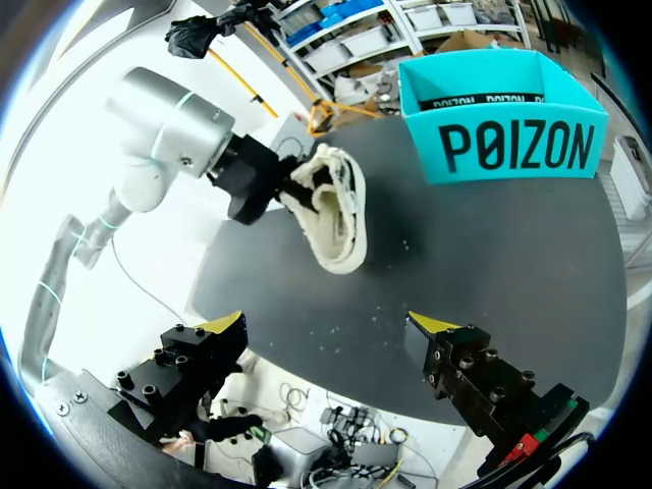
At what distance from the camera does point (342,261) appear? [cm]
31.5 cm
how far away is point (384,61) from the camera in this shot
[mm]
1709 mm
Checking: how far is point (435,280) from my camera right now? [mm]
287 mm
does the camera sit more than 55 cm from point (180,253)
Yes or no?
yes
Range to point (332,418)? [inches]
29.4 in
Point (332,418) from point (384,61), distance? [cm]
303.6 cm
